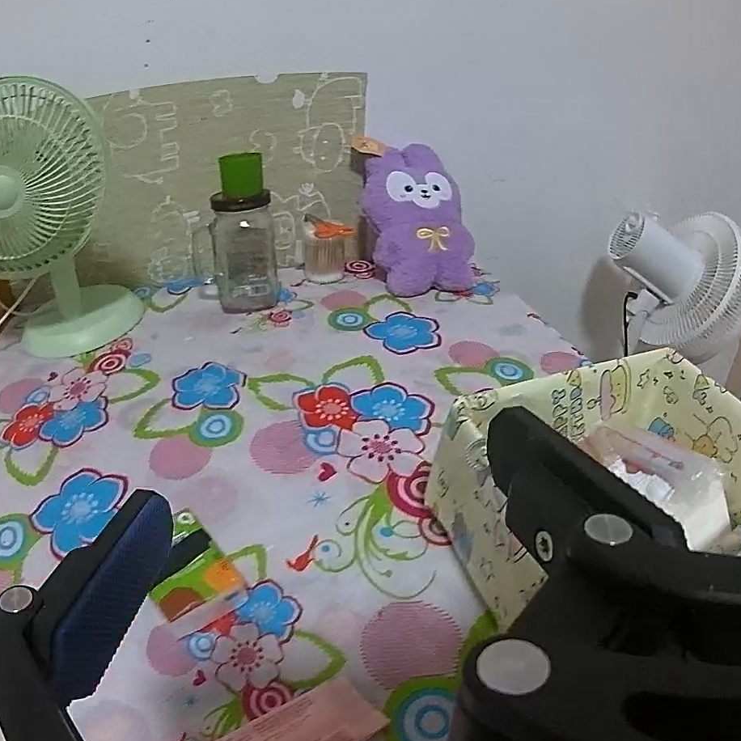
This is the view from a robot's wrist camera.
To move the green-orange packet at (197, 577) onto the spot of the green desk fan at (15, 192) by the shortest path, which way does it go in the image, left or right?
left

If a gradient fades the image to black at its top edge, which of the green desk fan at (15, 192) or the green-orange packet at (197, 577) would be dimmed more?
the green desk fan

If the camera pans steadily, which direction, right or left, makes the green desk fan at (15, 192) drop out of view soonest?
right

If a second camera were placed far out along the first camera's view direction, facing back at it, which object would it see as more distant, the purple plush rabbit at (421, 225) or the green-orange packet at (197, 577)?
the green-orange packet

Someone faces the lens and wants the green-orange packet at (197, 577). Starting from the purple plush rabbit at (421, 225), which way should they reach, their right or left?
right

